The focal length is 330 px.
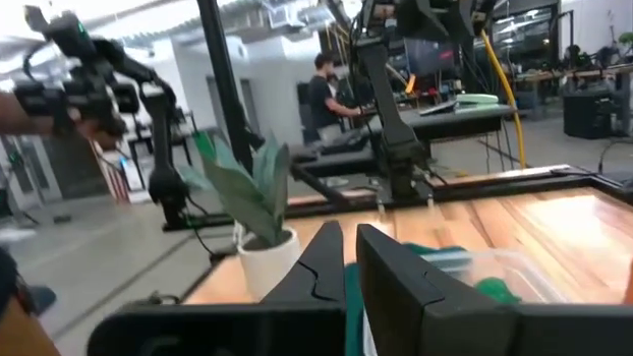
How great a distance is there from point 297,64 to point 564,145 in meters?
3.571

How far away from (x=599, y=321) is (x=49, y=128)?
0.793 m

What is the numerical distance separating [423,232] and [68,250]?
13.585 ft

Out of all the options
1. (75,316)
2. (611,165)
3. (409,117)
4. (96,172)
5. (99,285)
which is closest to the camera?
(409,117)

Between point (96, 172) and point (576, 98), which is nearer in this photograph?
point (576, 98)

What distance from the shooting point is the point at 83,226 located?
14.293ft

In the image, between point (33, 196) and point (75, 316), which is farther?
point (33, 196)

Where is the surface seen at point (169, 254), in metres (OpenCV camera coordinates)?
(-1.280, 0.669, 2.834)

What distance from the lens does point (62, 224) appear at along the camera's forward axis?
15.241 feet

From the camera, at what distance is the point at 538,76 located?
4.471 metres

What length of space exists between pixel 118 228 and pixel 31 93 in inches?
154.70

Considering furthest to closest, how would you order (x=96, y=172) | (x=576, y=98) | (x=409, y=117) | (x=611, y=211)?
(x=96, y=172), (x=576, y=98), (x=409, y=117), (x=611, y=211)

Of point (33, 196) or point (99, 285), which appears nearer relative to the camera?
point (99, 285)

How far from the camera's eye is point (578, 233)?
49.8cm

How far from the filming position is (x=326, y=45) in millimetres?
4958

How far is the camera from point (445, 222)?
0.626 meters

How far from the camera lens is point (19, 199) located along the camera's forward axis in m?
4.514

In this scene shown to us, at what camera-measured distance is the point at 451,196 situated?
28.94 inches

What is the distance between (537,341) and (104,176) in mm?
5984

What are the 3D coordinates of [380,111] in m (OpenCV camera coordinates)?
(0.145, -0.151, 0.754)

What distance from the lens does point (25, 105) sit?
0.581 m

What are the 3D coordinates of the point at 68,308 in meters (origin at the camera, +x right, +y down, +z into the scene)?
(-1.740, 0.919, 2.256)

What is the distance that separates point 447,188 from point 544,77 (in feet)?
15.754
